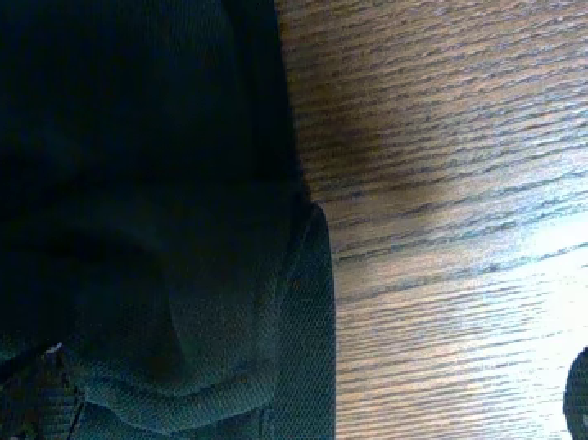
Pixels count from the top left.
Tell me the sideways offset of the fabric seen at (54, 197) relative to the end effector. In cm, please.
left: 6.5 centimetres
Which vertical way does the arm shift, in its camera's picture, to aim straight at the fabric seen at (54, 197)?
up
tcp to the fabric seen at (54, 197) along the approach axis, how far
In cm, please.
4.4 centimetres
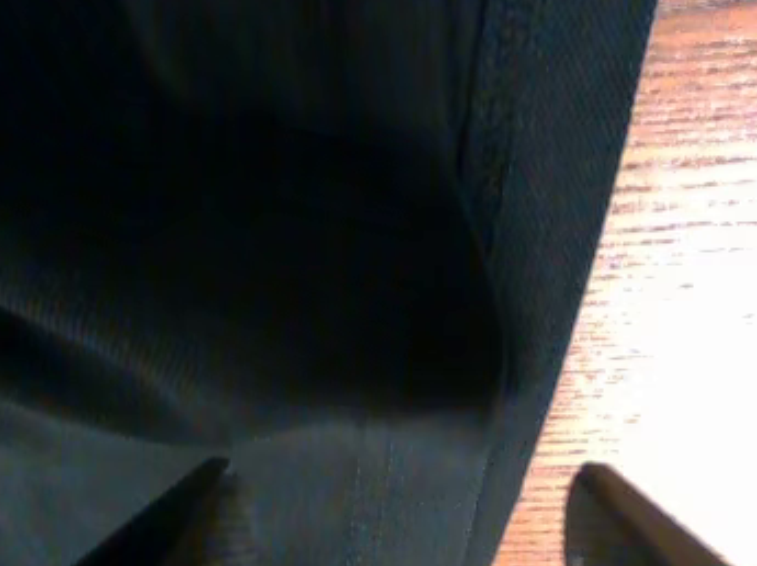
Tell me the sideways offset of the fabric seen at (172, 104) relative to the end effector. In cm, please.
left: 3.1 centimetres
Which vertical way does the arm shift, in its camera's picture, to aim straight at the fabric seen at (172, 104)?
up
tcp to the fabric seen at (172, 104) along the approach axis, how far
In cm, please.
2.1 centimetres
